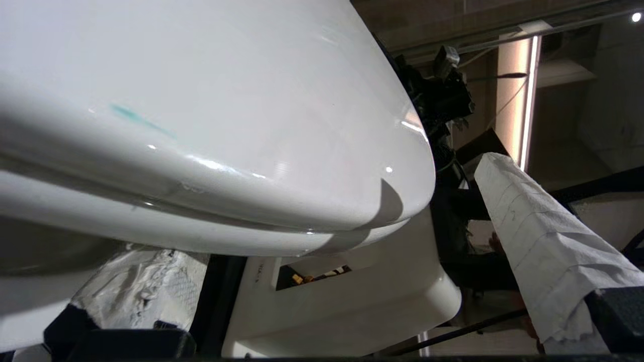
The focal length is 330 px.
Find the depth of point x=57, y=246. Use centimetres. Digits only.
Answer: 23.1
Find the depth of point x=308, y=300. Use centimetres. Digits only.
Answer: 34.5
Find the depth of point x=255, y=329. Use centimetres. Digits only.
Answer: 35.0
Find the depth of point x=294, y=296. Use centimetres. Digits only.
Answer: 35.7
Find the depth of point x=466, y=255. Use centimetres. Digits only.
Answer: 28.2
